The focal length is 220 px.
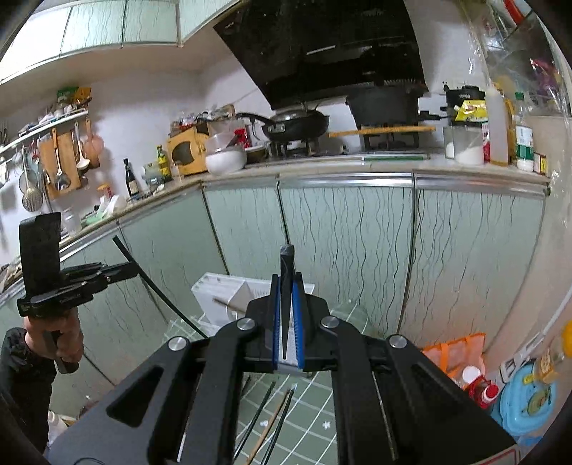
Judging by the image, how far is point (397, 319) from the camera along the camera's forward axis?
685mm

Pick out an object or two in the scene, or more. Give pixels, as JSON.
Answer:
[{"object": "white organizer tray", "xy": [228, 304]}]

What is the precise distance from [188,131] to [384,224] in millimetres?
1175

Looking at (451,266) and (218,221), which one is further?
(218,221)

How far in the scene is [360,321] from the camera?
1.584 feet

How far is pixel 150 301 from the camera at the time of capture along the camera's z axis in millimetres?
811

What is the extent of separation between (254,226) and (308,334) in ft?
2.753

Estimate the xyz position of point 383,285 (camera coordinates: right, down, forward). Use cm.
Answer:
(33.6, 18.9, 67.4)

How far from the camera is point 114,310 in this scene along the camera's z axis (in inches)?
26.12

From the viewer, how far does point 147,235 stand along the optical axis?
800 millimetres

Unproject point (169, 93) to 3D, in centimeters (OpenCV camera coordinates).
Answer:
(-84.7, -101.2, 125.1)

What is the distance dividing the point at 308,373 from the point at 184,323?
0.390 metres

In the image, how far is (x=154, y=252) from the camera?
830 mm

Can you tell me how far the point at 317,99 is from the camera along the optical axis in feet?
3.496

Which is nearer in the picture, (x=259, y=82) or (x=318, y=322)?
(x=318, y=322)

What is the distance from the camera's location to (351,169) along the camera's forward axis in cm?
58.8

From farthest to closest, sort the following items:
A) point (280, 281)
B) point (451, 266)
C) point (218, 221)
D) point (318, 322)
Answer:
point (218, 221)
point (451, 266)
point (280, 281)
point (318, 322)

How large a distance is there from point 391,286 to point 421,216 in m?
0.268
